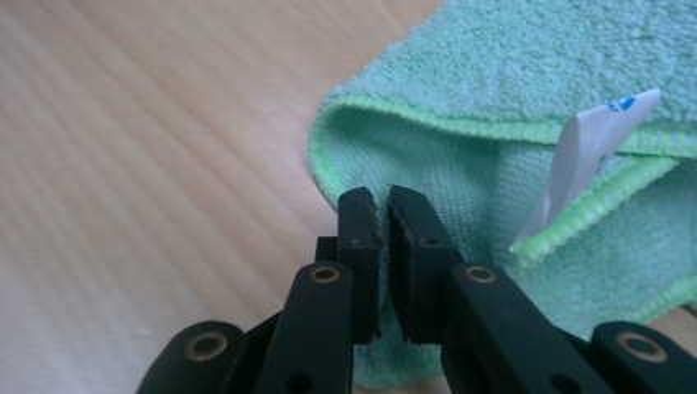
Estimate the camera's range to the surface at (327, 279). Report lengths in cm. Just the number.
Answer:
7.1
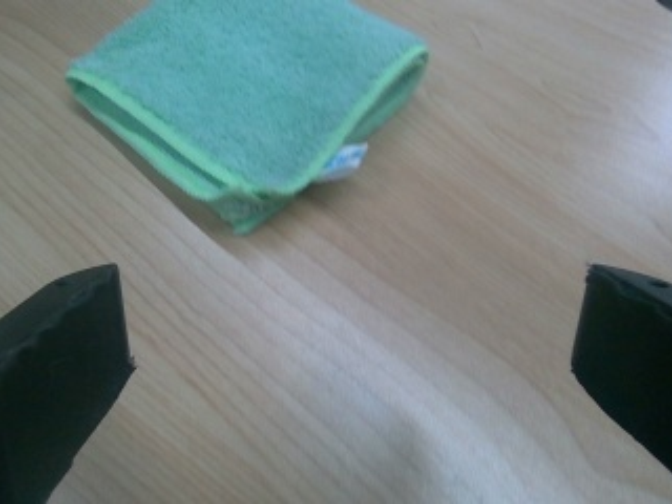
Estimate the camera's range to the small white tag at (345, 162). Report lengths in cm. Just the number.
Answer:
18.4
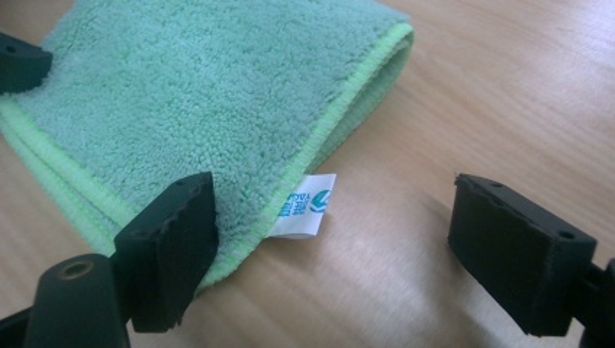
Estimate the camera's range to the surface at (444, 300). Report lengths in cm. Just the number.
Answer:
9.4
